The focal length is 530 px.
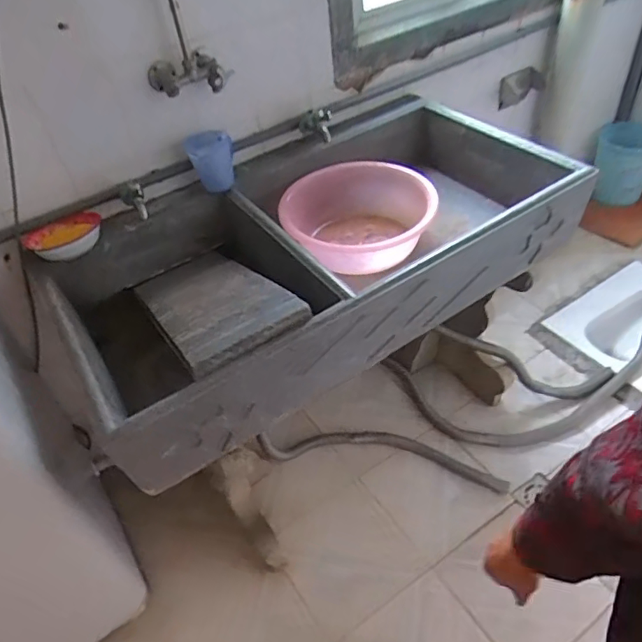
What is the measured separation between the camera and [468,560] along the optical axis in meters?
1.335

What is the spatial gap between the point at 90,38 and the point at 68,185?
11.66 inches

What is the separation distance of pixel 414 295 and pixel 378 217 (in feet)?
1.478

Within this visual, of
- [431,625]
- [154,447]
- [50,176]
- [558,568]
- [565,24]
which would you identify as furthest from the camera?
[565,24]

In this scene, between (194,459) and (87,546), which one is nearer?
(194,459)

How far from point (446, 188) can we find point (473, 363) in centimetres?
53.6

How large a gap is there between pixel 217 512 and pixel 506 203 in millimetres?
1136

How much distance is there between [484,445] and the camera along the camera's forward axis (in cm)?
156.1

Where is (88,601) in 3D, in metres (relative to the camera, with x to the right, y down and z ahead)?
(-0.582, 0.703, 1.338)

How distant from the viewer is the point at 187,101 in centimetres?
118.5

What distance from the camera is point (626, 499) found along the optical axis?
1.049 feet

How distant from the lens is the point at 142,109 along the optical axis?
119.1 centimetres

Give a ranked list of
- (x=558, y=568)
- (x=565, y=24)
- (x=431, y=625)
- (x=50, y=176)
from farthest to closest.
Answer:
(x=565, y=24), (x=431, y=625), (x=50, y=176), (x=558, y=568)

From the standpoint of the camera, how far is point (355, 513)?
1.464 meters

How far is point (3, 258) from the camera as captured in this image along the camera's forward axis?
1.129 metres

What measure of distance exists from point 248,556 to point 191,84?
116.1 centimetres

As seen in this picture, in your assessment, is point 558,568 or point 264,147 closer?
point 558,568

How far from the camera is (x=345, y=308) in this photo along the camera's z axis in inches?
36.92

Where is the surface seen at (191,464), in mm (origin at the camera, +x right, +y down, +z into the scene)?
(-225, 250, 934)

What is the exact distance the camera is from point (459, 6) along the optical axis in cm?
156.3

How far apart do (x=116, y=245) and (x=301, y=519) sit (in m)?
0.850

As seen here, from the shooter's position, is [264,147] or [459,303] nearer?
[459,303]

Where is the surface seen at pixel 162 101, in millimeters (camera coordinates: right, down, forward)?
(-348, -483, 1173)
